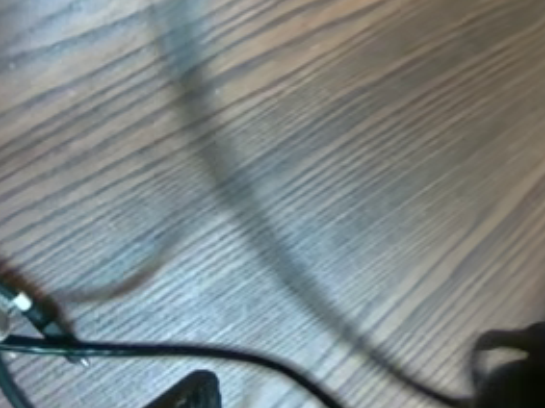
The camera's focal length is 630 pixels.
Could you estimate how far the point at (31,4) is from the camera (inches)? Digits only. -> 8.0
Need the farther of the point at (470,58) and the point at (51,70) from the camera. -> point at (470,58)
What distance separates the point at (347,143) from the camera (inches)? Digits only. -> 10.2
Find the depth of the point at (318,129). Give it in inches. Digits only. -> 9.9
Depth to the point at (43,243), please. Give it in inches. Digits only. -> 8.9
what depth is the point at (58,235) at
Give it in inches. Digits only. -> 9.0
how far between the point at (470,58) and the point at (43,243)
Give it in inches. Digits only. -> 7.3
